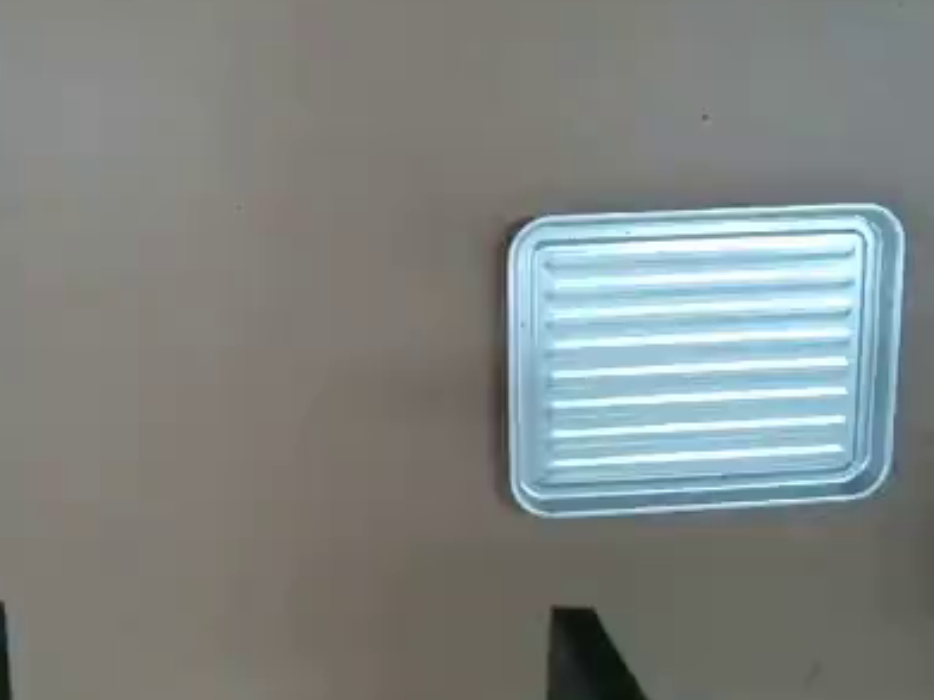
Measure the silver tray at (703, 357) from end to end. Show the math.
True size ≈ 25.8 cm
Edge pixels: (508, 368), (897, 353)
Size in the image = √((897 − 508)² + (368 − 353)²) = 389 px
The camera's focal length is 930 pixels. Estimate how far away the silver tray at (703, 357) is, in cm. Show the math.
Distance from the camera = focal length × true size / size in the image = 930 × 25.8 / 389 = 61.7 cm
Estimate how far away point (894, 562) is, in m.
0.638
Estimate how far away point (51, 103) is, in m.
0.570
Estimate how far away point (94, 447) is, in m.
0.607
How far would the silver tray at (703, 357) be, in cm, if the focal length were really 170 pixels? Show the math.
Distance from the camera = focal length × true size / size in the image = 170 × 25.8 / 389 = 11.3 cm
